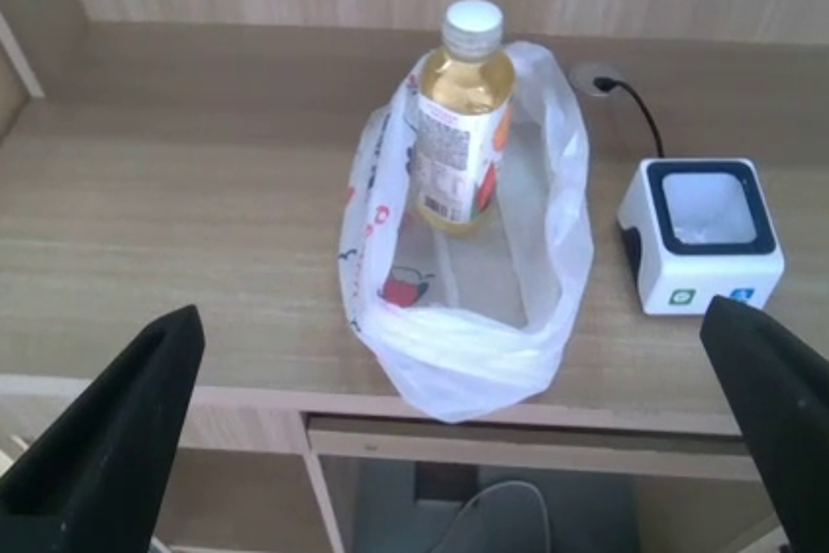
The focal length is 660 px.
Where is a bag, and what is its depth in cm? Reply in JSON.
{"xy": [439, 350], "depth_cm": 39.7}
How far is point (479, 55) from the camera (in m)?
0.422
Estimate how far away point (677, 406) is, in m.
0.453
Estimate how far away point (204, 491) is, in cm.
102.2
